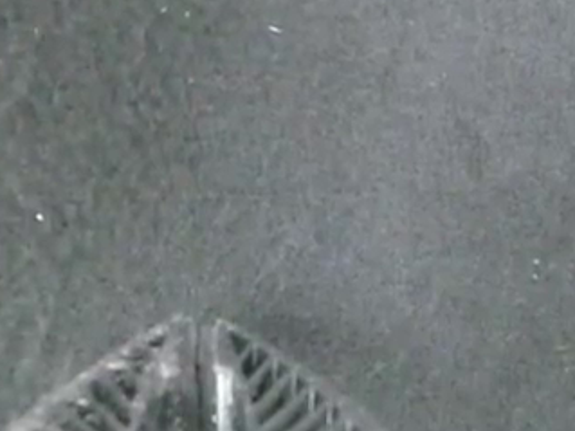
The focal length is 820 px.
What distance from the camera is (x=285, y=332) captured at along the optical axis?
0.145 m

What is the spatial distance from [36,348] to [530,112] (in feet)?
0.336

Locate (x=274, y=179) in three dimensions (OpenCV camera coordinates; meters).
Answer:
(-0.002, -0.007, 0.148)

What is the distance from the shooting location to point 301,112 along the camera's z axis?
151mm

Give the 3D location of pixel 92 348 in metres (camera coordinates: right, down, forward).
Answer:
(-0.033, 0.022, 0.136)

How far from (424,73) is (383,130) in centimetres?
1.4

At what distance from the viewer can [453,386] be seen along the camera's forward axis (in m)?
0.153

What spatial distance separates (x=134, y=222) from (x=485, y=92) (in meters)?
0.072

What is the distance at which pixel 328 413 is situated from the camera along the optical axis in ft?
0.350

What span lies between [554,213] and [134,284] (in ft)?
0.268

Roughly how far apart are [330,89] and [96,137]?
0.044 m

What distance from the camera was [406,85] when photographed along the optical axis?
0.157 metres

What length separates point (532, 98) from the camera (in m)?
0.163

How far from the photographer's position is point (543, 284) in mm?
159

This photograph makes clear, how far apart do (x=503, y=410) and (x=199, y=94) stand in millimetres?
81

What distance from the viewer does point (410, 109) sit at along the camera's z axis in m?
0.156

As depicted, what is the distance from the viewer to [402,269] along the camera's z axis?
0.153m

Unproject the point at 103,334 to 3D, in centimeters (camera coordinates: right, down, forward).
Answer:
(-3.1, 2.0, 13.7)
